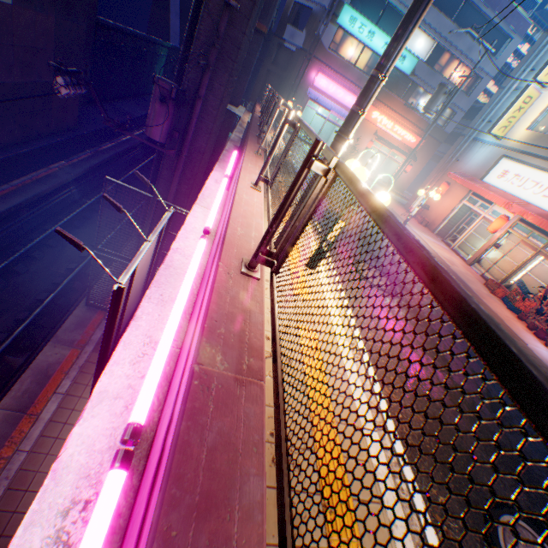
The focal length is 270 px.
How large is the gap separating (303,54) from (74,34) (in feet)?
54.4

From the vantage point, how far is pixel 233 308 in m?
2.18

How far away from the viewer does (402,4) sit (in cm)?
2162

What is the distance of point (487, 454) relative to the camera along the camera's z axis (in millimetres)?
4203

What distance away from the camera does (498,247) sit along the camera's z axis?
15266 millimetres

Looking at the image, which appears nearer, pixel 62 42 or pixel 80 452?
pixel 80 452

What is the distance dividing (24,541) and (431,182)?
77.7 feet

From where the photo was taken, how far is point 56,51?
14.8 meters

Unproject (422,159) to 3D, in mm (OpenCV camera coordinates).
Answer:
(15452, -11890, 28500)

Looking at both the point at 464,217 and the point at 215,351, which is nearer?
the point at 215,351

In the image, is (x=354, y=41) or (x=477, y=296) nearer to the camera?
(x=477, y=296)

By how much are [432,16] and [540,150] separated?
17.0 meters

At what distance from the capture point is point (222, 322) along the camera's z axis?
6.61 ft

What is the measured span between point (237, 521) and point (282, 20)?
32.2 meters

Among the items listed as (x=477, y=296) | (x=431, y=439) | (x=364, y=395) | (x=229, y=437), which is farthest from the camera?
(x=477, y=296)

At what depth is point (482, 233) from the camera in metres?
16.8

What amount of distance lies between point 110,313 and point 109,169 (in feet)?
62.6

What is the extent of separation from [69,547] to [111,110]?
3216 centimetres

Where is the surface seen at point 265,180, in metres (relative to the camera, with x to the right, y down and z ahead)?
(-0.14, -1.57, 4.59)

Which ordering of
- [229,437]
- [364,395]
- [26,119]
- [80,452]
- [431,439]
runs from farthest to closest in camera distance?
[26,119], [431,439], [364,395], [80,452], [229,437]

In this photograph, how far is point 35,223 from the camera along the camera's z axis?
12.7 meters

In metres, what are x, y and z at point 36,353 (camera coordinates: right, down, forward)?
(-7.42, 2.47, 8.55)

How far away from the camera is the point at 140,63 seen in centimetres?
3034
